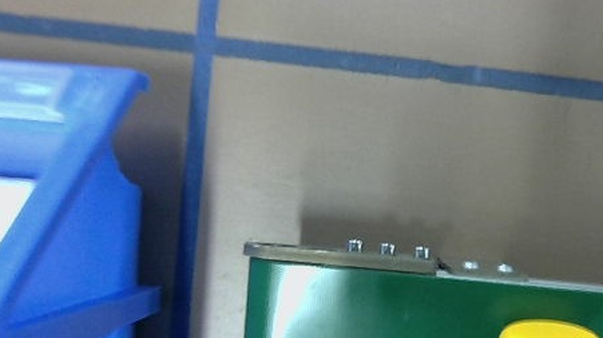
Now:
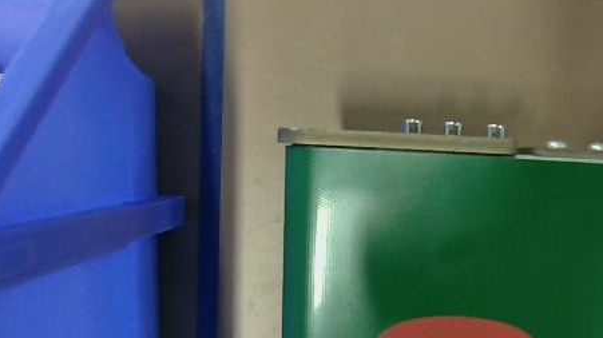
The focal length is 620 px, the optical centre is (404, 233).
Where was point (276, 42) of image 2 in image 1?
[249, 160]
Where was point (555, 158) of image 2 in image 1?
[468, 277]
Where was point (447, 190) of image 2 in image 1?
[379, 301]
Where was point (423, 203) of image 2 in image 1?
[360, 311]
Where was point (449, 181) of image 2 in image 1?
[382, 293]
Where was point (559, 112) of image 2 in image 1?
[483, 229]
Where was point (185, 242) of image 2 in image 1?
[158, 325]
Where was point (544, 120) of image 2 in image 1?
[471, 236]
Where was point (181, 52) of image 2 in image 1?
[167, 164]
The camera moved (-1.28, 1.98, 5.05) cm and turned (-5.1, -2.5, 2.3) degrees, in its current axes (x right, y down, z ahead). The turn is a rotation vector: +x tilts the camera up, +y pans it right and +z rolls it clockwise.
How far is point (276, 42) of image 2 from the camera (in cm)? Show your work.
Match in image 1: (249, 160)
Lens distortion: small
With the camera's turn undone = (249, 160) rotated by (5.1, 2.5, -2.3) degrees = (272, 110)
Parallax in y = 110 - 42 = 68 px
Pixels from centre = 110 - 233 = -123 px
Depth = (focal length · move down - pixels from centre · move ahead) / parallax = (620 · 1.98 - (-123) · 5.05) / 68 = (1227.6 - (-621.15)) / 68 = 1848.75 / 68 = 27.2 cm
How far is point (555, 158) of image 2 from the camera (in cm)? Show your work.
Match in image 1: (468, 277)
Lens distortion: small
With the camera's turn undone = (468, 277) rotated by (5.1, 2.5, -2.3) degrees = (496, 219)
Parallax in y = 219 - 158 = 61 px
Pixels from centre = 219 - 233 = -14 px
Depth = (focal length · move down - pixels from centre · move ahead) / parallax = (620 · 1.98 - (-14) · 5.05) / 61 = (1227.6 - (-70.7)) / 61 = 1298.3 / 61 = 21.3 cm
